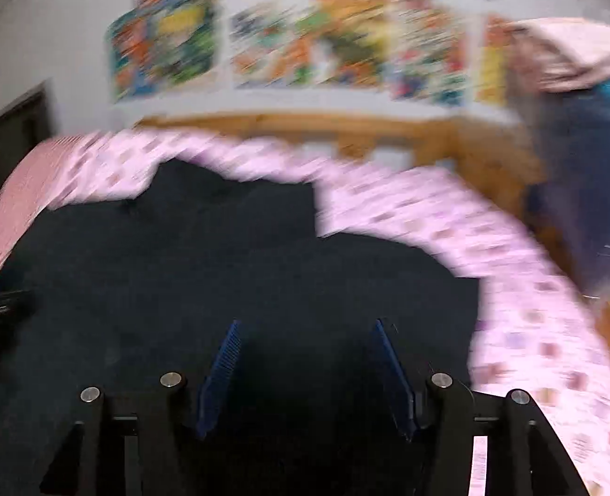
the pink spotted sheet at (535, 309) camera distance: 236 mm
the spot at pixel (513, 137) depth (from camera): 536 mm
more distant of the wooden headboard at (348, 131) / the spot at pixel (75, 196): the wooden headboard at (348, 131)
